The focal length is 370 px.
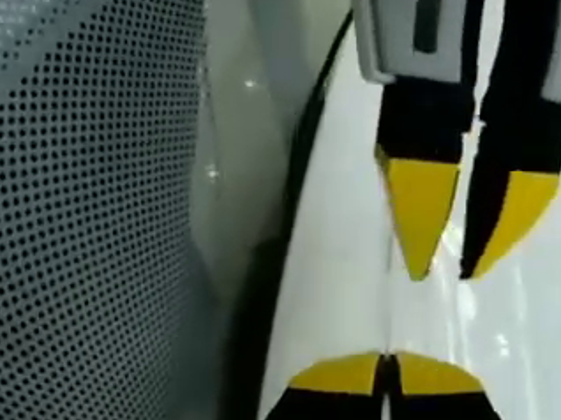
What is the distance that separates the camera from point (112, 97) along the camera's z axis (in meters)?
0.145

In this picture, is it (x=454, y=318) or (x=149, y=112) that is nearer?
(x=149, y=112)

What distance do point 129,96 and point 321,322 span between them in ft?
0.488

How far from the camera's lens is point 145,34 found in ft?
0.490

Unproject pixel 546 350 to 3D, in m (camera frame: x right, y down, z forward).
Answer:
(0.177, 0.107, 0.202)

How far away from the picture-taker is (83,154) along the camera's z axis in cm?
13.9

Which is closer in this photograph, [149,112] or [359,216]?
[149,112]

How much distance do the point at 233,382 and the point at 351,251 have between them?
10.7 centimetres

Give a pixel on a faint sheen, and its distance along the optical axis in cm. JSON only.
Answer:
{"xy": [475, 311], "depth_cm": 21.2}

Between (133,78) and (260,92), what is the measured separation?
0.107 meters

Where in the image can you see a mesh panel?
(46,195)

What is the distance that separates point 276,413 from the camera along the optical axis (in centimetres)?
7.6

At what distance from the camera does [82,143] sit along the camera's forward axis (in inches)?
5.39

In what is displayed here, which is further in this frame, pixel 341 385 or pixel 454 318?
pixel 454 318

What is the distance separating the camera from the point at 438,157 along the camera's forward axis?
0.318 feet

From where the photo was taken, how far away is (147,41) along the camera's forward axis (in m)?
0.152

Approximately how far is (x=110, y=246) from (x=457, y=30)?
0.524 feet

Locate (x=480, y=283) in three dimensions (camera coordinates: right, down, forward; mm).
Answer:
(130, 52, 221)

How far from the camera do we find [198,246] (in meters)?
0.214
